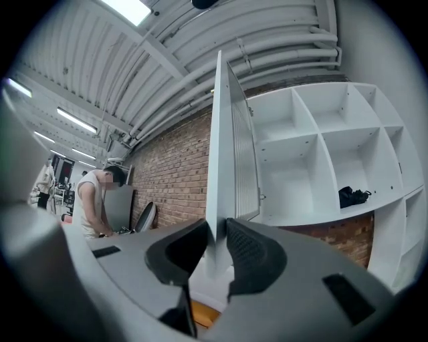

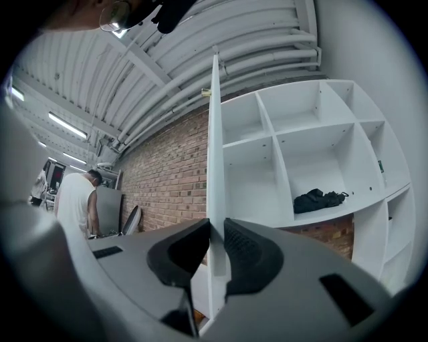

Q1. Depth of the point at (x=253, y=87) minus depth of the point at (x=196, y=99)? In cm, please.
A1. -16.0 centimetres

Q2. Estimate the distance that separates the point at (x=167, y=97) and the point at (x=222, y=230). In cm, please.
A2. 179.7 centimetres

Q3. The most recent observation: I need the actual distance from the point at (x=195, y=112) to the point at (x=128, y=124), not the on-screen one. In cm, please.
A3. 116.6 centimetres

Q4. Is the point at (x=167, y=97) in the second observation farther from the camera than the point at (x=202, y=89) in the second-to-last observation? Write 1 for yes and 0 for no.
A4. 1

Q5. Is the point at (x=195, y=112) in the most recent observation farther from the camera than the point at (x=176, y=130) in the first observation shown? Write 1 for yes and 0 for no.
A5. 0

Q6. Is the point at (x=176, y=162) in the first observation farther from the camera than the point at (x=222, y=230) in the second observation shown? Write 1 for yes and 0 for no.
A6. 1

